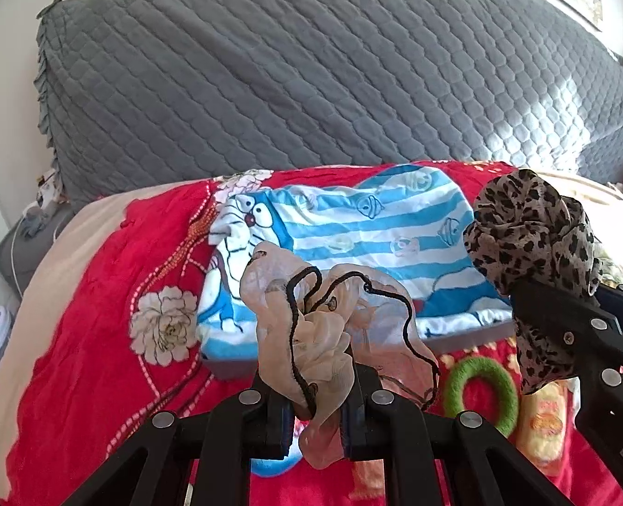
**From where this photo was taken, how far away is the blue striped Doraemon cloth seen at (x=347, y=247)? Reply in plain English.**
Seen from the camera, the blue striped Doraemon cloth seen at (x=347, y=247) lies at a depth of 0.343 meters.

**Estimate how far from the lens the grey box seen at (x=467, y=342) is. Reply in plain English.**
The estimated depth of the grey box seen at (x=467, y=342) from the camera is 0.222 meters.

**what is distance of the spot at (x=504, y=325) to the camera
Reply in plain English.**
The camera sees the spot at (x=504, y=325) at a depth of 0.212 meters.

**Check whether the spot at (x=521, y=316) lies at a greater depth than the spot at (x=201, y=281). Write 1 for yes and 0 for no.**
0

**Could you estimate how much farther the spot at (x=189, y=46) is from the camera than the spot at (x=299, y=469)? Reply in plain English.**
The depth offset of the spot at (x=189, y=46) relative to the spot at (x=299, y=469) is 0.251 meters.

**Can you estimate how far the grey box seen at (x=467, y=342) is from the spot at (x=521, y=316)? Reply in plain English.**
Measured in 3D, the distance from the spot at (x=521, y=316) to the grey box seen at (x=467, y=342) is 0.146 meters.

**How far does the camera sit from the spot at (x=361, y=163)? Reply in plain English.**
The spot at (x=361, y=163) appears at a camera distance of 0.585 meters.

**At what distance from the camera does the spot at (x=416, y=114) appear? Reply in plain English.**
Looking through the camera, the spot at (x=416, y=114) is about 0.537 meters away.

